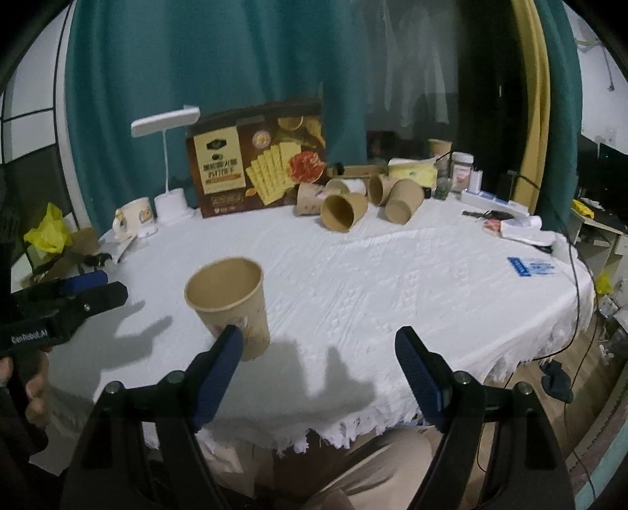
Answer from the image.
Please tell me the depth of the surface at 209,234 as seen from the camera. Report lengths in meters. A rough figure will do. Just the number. 0.48
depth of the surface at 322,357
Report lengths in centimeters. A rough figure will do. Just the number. 22
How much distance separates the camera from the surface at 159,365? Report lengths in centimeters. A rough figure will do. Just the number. 21
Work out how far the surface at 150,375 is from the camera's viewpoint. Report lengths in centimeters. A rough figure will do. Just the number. 20
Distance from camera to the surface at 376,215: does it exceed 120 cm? no
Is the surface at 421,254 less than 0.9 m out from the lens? yes
